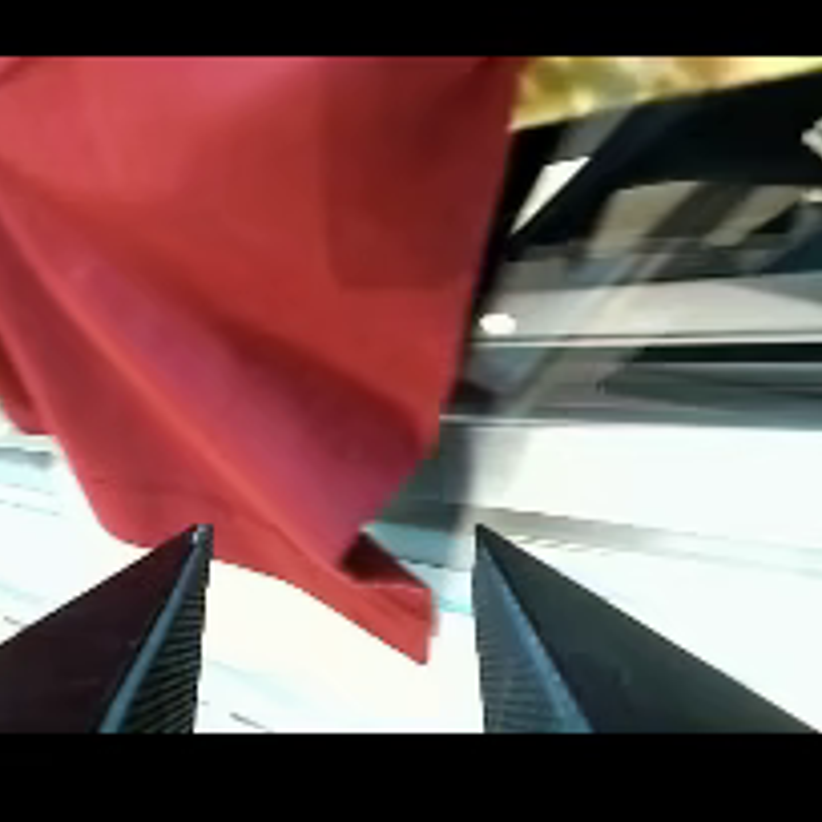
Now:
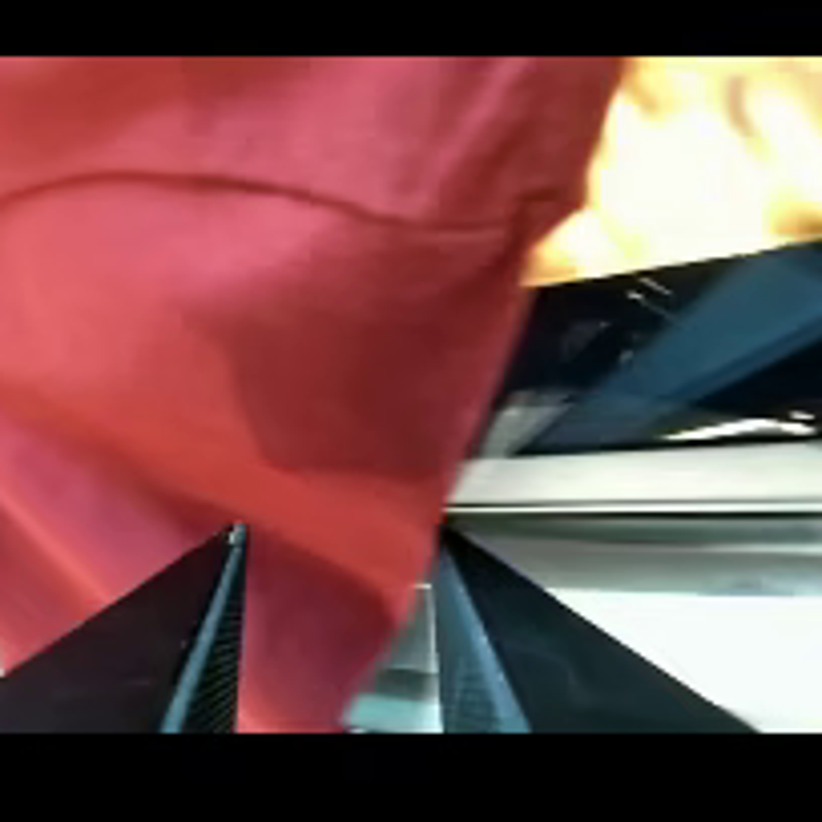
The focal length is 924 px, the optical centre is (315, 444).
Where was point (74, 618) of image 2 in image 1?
[143, 437]
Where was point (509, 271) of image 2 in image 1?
[498, 73]
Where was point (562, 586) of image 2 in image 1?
[583, 421]
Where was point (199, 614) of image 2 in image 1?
on the gripper
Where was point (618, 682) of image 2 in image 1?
on the gripper
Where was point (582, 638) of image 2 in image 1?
on the gripper
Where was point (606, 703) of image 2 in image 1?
on the gripper
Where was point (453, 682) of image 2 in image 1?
on the gripper
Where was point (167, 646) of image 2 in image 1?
on the gripper
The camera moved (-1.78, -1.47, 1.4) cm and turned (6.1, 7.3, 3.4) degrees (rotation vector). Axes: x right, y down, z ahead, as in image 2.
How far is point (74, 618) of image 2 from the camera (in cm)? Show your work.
Match in image 1: (143, 437)
Lens distortion: small
With the camera's turn undone = (143, 437) rotated by (-6.1, -7.3, -3.4) degrees = (19, 551)
Parallax in y = 551 - 618 = -67 px
Pixels from centre = 551 - 444 = 107 px
Depth = (focal length × move down - pixels from centre × move ahead) / parallax = (924 × (-1.47) - 107 × 1.4) / (-67) = (-1358.28 - 149.8) / (-67) = -1508.08 / (-67) = 22.5 cm
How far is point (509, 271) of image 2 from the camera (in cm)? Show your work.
Match in image 1: (498, 73)
Lens distortion: small
With the camera's turn undone = (498, 73) rotated by (-6.1, -7.3, -3.4) degrees = (355, 181)
Parallax in x = 355 - 509 = -154 px
Pixels from centre = 355 - 315 = 40 px
Depth = (focal length × move right - pixels from centre × move ahead) / parallax = (924 × (-1.78) - 40 × 1.4) / (-154) = (-1644.72 - 56) / (-154) = -1700.72 / (-154) = 11.0 cm
